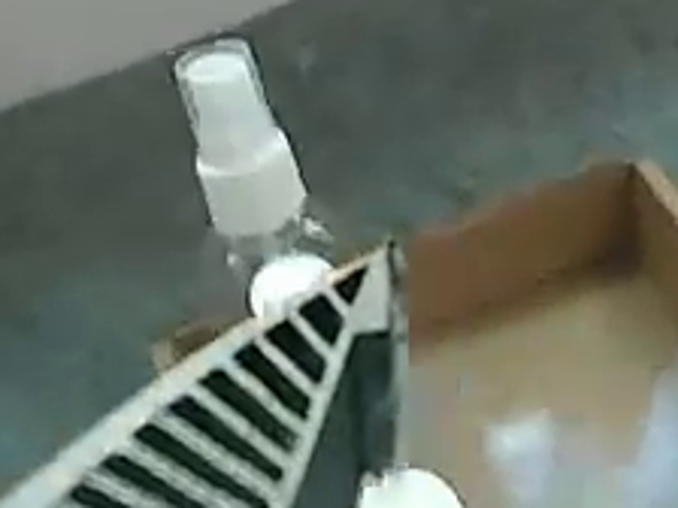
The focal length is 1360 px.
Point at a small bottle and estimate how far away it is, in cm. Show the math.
Pixel: (279, 249)
Endpoints: (204, 196), (291, 155)
Size in pixels = sqrt((291 - 204)^2 + (196 - 155)^2) = 96 px
True size ≈ 2.2 cm
Distance = focal length * true size / size in pixels = 1360 * 2.2 / 96 = 31.2 cm
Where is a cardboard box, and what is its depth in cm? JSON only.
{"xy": [555, 300], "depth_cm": 42.4}
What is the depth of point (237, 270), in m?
0.321
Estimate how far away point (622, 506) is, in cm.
37.5
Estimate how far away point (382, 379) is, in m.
0.123
